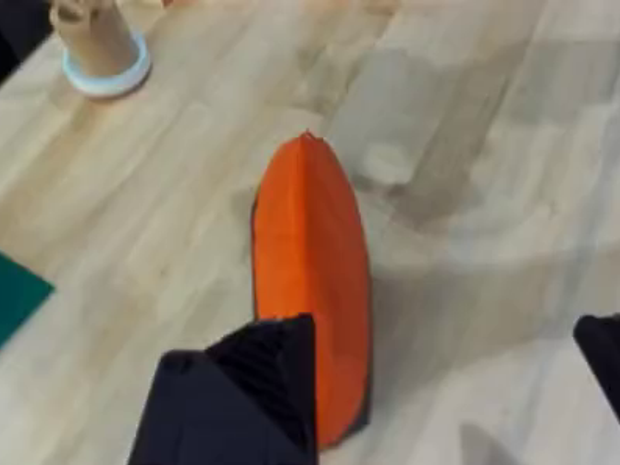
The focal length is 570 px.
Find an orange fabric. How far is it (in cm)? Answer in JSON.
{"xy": [311, 256], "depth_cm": 35.8}
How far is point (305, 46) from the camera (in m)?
0.570
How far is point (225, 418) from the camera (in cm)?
11.1
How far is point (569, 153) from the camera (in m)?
0.501
